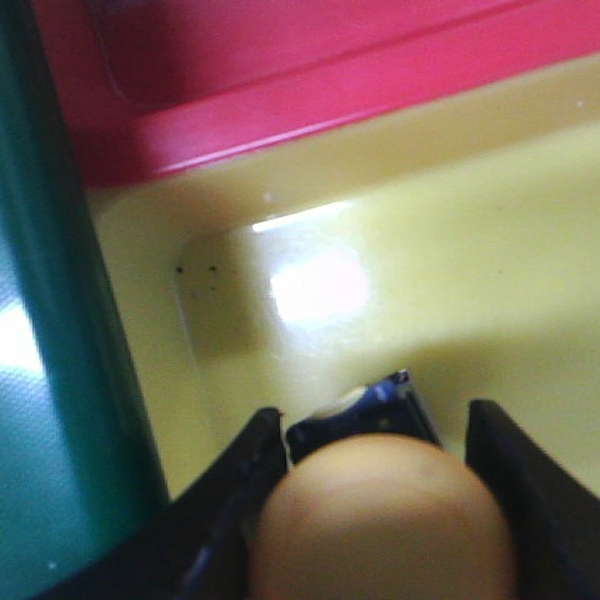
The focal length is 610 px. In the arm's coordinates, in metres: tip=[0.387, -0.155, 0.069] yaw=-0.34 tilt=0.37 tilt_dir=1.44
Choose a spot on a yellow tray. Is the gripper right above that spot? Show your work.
Yellow tray: at (545, 240)
Spot straight below the gripper: (386, 454)
Offset right in the image ≈ 0.041 m
Offset up in the image ≈ 0.043 m
Image right, in the arm's axes = (cos(yaw), sin(yaw)) = (cos(-0.34), sin(-0.34)) = (0.943, -0.333)
Image up, in the arm's axes = (-sin(yaw), cos(yaw)) = (0.333, 0.943)
Move = offset right × image right + offset up × image up = 0.041 × (0.943, -0.333) + 0.043 × (0.333, 0.943) = (0.053, 0.027) m
Target = tip + move = (0.387, -0.155) + (0.053, 0.027) = (0.440, -0.128) m
Distance to move = √(0.053² + 0.027²) = 0.059 m
Lined up (within 0.02 m)? 0.059 ≥ 0.02, so no
